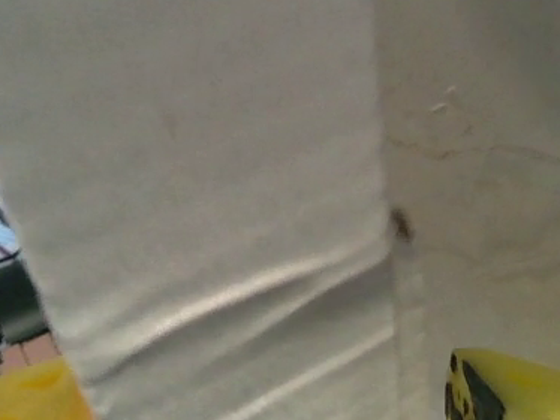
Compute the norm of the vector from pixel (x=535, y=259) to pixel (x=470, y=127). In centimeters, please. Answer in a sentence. The distance of pixel (x=535, y=259) from pixel (x=470, y=127) is about 2 cm.
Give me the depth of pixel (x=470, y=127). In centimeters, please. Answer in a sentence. From the viewpoint of this photo, pixel (x=470, y=127) is 9 cm away.
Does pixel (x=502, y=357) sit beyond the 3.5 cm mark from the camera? yes
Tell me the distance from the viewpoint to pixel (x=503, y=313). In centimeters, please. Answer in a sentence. Looking through the camera, pixel (x=503, y=313) is about 10 cm away.
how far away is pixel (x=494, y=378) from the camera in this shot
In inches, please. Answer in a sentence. Pixel (x=494, y=378) appears at a camera distance of 3 in.
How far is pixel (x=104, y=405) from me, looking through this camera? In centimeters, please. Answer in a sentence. Pixel (x=104, y=405) is at a depth of 9 cm.
